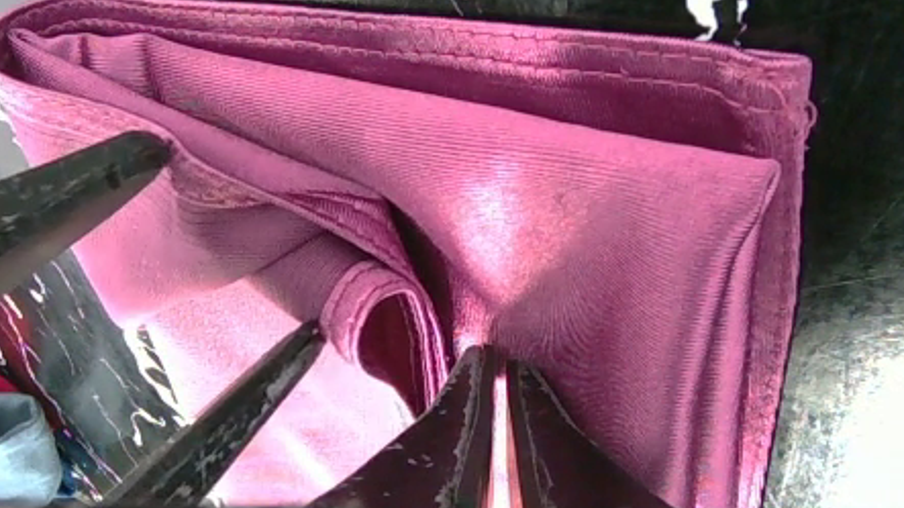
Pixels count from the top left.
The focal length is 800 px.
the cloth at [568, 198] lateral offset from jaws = right: 10 millimetres
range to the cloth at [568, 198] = 107 millimetres
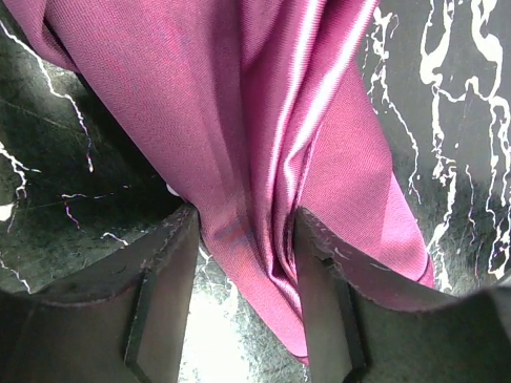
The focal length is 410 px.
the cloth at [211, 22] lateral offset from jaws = left: 10 millimetres
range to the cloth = 124 millimetres
